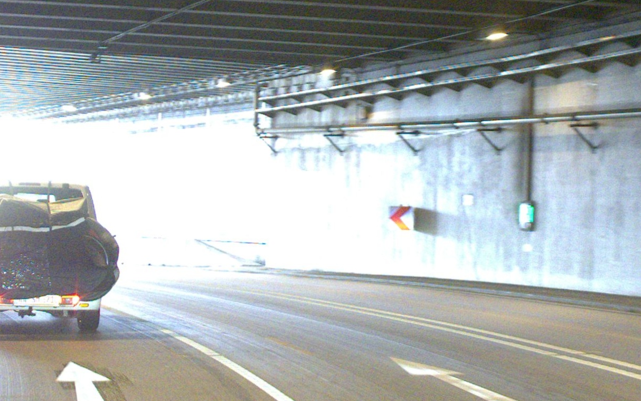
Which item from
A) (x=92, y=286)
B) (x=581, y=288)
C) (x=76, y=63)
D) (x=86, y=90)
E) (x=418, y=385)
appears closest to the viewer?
(x=418, y=385)

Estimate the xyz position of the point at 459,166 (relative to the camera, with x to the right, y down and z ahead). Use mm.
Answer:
(2884, -690, 37541)

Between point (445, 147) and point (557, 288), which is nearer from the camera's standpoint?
point (557, 288)

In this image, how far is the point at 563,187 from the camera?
1299 inches

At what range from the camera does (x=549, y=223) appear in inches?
1318

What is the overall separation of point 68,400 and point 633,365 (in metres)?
5.96

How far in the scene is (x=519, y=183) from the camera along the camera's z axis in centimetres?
3481

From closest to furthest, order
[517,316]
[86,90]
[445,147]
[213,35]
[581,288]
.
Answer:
[517,316] < [581,288] < [213,35] < [445,147] < [86,90]

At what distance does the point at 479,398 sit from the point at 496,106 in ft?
70.9

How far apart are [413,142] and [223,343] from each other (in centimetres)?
2009

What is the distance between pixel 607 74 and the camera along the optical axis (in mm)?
31284

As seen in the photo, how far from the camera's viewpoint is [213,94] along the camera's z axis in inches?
2171

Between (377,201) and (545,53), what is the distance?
8.51 meters

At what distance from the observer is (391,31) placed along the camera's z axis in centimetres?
3451

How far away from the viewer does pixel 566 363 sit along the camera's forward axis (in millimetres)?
17667

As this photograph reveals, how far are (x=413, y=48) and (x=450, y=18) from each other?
429cm

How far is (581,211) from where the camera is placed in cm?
3232

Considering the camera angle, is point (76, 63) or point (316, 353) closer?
point (316, 353)

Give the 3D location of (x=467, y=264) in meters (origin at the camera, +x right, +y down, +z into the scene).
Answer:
(2.99, 1.29, 36.95)

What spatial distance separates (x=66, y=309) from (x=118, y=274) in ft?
2.27

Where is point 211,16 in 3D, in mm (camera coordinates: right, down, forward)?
(-2003, -3375, 33442)

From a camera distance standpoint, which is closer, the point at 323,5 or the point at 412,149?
the point at 323,5

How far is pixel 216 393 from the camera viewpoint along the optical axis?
1497 centimetres
